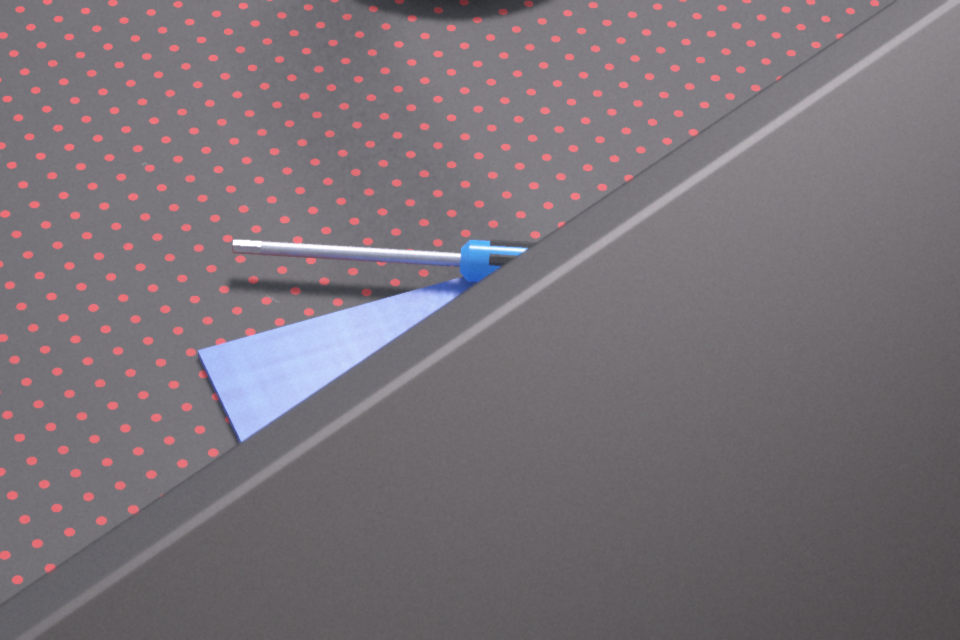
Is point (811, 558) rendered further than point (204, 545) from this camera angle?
Yes

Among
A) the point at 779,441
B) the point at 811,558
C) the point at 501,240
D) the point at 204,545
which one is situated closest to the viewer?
the point at 204,545

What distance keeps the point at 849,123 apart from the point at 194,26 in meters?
0.654

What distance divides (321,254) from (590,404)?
54.8 cm

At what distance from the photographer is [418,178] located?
3.634 ft

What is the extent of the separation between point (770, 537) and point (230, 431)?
432mm

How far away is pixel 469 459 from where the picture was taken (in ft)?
1.645

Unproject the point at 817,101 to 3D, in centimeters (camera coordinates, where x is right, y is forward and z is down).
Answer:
(5.7, 51.9, -3.7)

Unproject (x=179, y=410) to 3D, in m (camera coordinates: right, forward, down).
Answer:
(-0.101, 1.028, 0.030)

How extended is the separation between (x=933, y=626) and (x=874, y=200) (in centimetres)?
18.9

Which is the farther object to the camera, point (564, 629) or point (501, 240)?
point (501, 240)

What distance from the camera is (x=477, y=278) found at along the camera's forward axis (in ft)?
3.483

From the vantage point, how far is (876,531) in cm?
65.6

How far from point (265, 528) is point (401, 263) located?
0.602 meters

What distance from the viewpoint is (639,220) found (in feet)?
1.632

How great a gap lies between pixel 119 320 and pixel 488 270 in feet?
0.423

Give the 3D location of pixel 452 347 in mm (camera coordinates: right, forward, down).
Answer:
(-4, 477, 4)

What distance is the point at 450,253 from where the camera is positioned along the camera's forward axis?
41.90 inches

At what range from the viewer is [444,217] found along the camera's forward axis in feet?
3.591

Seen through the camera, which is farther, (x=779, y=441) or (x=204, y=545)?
(x=779, y=441)

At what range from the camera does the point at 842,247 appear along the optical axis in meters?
0.560

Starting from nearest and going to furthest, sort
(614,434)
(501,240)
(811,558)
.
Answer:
(614,434) < (811,558) < (501,240)

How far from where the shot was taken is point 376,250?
1.064 m
